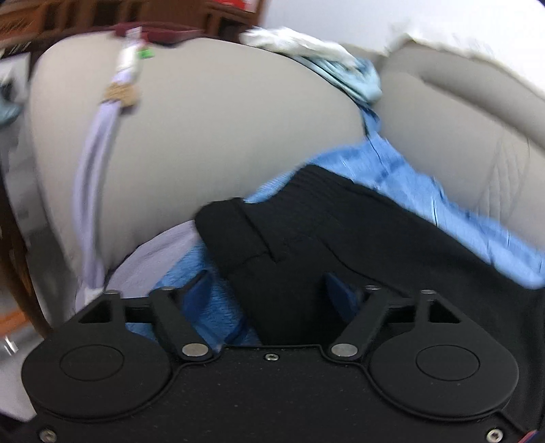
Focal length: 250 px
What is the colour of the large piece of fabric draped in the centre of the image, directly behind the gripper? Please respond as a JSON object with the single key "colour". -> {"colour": "black"}
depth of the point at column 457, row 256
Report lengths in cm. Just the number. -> 17.2
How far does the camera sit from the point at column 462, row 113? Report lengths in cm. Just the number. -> 40.3
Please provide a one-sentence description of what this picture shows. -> The picture shows a robot gripper in front of a padded, beige piece of furniture on which a black cloth lies over a blue one, with a strap hanging at the left.
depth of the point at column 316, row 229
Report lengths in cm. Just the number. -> 17.1
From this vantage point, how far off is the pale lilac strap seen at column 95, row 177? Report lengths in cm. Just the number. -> 13.1
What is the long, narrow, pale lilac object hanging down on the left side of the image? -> A strap
